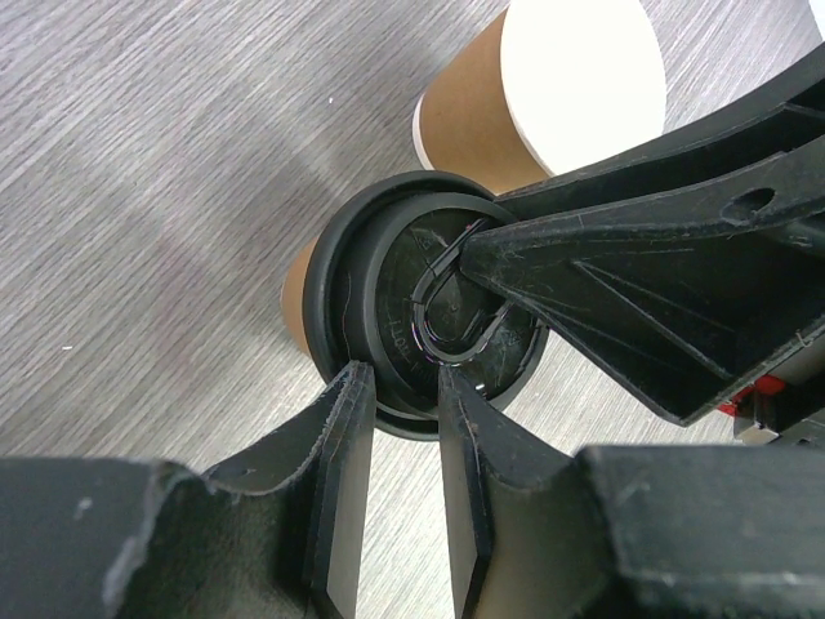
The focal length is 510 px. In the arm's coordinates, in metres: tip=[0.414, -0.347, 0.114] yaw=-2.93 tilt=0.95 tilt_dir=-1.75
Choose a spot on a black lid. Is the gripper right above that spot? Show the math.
Black lid: at (375, 285)
Going straight down, the gripper lands at: (402, 374)
Gap right in the image: about -0.010 m
Gap up in the image: about 0.027 m
Image right, in the arm's axes = (cos(yaw), sin(yaw)) = (cos(-2.93), sin(-2.93)) = (-0.978, -0.210)
Image up, in the arm's axes = (-sin(yaw), cos(yaw)) = (0.210, -0.978)
Move = gap right * image right + gap up * image up = -0.010 * (-0.978, -0.210) + 0.027 * (0.210, -0.978) = (0.015, -0.024) m
New position = tip + move = (0.414, -0.347) + (0.015, -0.024) = (0.429, -0.371) m
Distance to move = sqrt(0.015^2 + (-0.024)^2) = 0.028 m
Lined up (within 0.02 m)? 0.028 >= 0.02, so no
